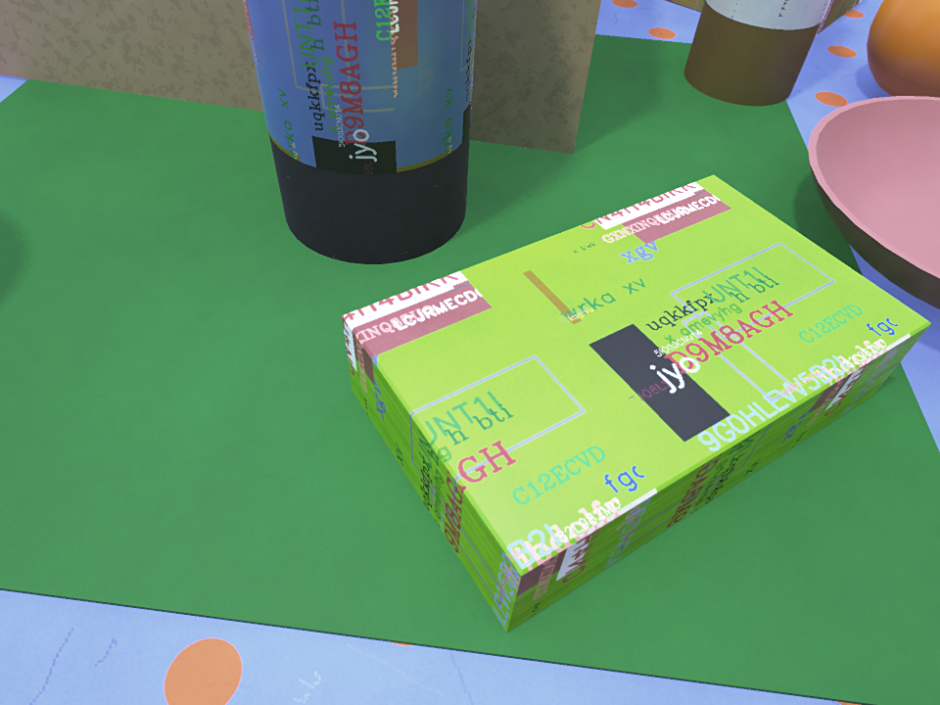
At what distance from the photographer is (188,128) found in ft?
1.025

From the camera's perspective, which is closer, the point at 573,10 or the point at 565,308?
the point at 565,308

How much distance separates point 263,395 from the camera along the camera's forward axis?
209 mm

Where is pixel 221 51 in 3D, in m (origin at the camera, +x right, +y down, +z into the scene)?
(-0.116, -0.141, 0.307)

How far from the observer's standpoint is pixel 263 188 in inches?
11.16

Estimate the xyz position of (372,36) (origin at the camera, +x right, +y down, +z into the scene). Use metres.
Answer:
(-0.028, -0.092, 0.190)

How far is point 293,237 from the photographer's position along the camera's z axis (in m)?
0.262

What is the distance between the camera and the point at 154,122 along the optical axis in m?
0.315

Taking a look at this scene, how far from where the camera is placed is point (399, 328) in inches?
7.18

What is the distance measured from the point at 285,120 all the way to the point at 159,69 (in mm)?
148

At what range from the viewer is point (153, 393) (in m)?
0.208

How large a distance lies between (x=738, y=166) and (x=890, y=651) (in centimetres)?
22.2

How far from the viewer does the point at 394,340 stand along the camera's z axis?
7.06 inches

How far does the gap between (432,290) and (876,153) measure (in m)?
0.232

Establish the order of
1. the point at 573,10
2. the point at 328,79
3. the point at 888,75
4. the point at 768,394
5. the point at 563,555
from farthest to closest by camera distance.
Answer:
the point at 888,75 > the point at 573,10 > the point at 328,79 > the point at 768,394 > the point at 563,555

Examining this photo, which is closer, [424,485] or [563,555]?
[563,555]

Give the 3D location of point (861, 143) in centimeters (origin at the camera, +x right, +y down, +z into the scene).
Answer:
(17.5, -9.3, 29.3)

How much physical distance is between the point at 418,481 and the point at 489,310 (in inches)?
2.05

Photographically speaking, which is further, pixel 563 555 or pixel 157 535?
pixel 157 535

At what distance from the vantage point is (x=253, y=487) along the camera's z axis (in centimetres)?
18.7

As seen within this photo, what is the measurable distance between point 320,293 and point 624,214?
0.112m

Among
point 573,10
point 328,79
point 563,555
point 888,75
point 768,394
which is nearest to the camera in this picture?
point 563,555

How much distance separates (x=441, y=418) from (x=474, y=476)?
1.8cm
